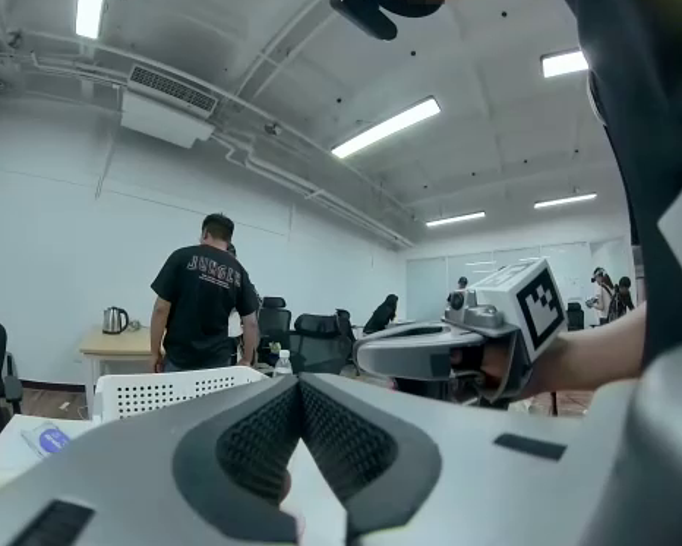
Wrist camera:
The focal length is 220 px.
How far is the spot at pixel (491,198) from where the picture was taken?
Answer: ~505 centimetres
What depth does the camera see the spot at pixel (371,176) at?
Answer: ~455 centimetres
Which has the lower depth value, the basket at (176,390) or the spot at pixel (428,177)?
Answer: the basket at (176,390)
How far would I have to move to get from the basket at (176,390) to the spot at pixel (315,259) in a straight line?
Answer: ~354 centimetres
Is it the spot at pixel (293,62) or the spot at pixel (387,141) that's closer to the camera?
Answer: the spot at pixel (293,62)
When you look at this photo, can you tell me which of the two, the spot at pixel (435,104) or the spot at pixel (315,259), is positioned farther away from the camera that took it?
Answer: the spot at pixel (315,259)
